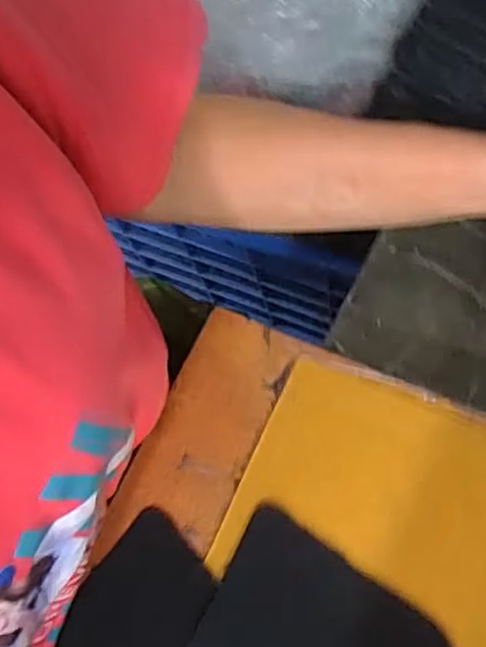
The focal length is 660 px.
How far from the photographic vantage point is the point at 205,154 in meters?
0.385

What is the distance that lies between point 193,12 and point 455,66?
0.142m

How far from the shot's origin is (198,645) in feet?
1.162

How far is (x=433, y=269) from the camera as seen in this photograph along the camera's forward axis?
1.514 ft

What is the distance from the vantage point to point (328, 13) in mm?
386

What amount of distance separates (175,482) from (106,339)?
16.6 cm

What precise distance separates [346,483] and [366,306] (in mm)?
136

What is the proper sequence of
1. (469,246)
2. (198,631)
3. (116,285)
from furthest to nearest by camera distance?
(469,246) > (198,631) > (116,285)

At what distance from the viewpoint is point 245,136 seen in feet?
1.254

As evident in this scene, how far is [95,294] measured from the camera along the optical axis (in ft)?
0.849

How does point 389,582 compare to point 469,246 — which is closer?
point 389,582

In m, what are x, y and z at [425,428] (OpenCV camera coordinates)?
(0.110, 0.063, 0.385)

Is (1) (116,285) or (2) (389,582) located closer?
(1) (116,285)

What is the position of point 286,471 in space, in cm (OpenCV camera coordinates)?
(2.7, 9.0, 39.1)

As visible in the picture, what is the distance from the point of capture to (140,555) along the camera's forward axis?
384 mm

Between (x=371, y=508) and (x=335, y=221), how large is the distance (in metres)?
0.172

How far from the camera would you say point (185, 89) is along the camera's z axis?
33.7 cm

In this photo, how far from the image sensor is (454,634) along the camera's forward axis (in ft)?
1.130

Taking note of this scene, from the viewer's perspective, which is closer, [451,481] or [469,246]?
[451,481]

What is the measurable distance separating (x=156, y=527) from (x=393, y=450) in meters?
0.150

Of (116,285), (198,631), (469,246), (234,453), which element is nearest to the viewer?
(116,285)

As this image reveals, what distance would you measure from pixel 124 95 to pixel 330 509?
0.243 metres

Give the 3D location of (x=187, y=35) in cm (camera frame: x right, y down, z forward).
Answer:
(-2.6, -13.7, 33.3)
